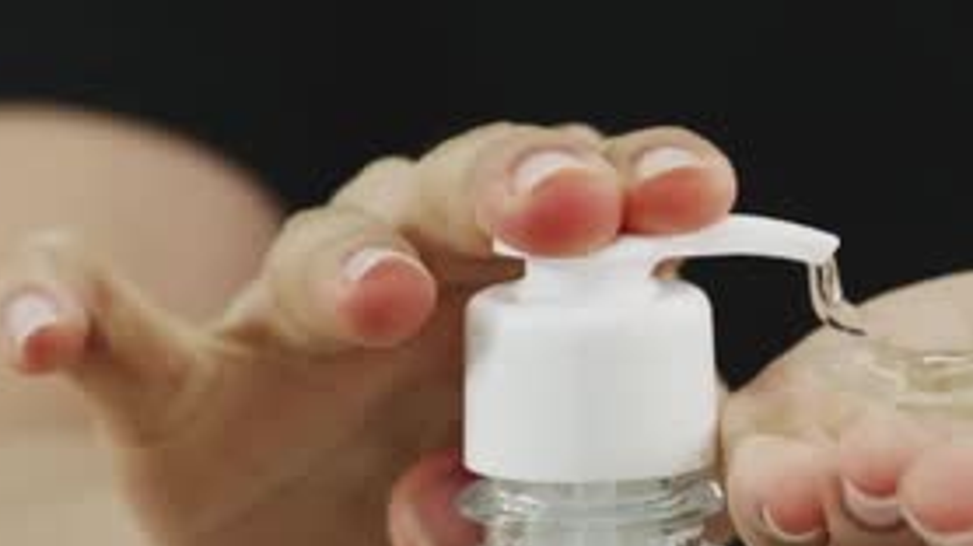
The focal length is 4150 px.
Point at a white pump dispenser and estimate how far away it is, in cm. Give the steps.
Location: (607, 358)
Edges: (463, 456), (813, 229)
Apparent size = √((813 − 463)² + (456 − 229)²) = 417 px
True size ≈ 5.2 cm
Depth = focal length × true size ÷ apparent size = 4150 × 5.2 ÷ 417 = 51.8 cm
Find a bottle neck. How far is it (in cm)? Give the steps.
Location: (593, 526)
Edges: (467, 516), (719, 509)
Apparent size = √((719 − 467)² + (516 − 509)²) = 252 px
True size ≈ 3.3 cm
Depth = focal length × true size ÷ apparent size = 4150 × 3.3 ÷ 252 = 54.3 cm
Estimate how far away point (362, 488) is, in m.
0.626
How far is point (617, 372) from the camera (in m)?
0.516
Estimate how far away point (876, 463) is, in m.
0.479
